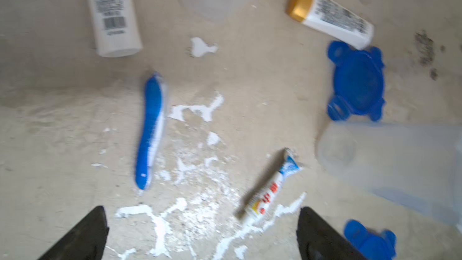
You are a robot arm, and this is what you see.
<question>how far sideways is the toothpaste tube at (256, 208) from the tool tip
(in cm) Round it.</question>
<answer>From here, 6 cm right.</answer>
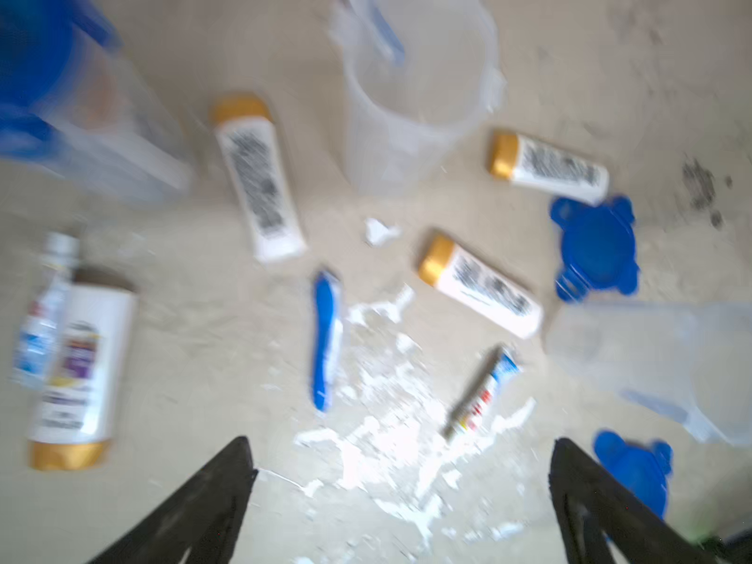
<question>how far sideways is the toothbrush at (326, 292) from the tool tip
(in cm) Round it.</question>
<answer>From here, 6 cm left.</answer>
